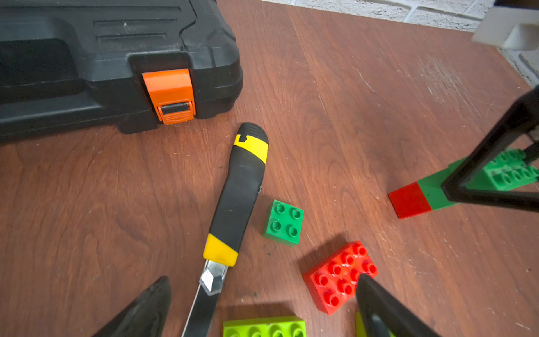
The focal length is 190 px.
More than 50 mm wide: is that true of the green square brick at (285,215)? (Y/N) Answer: N.
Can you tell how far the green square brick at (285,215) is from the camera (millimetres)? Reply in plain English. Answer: From the lens, the green square brick at (285,215) is about 179 mm away.
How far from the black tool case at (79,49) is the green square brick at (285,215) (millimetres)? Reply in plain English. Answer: The vector from the green square brick at (285,215) to the black tool case at (79,49) has a length of 197 mm.
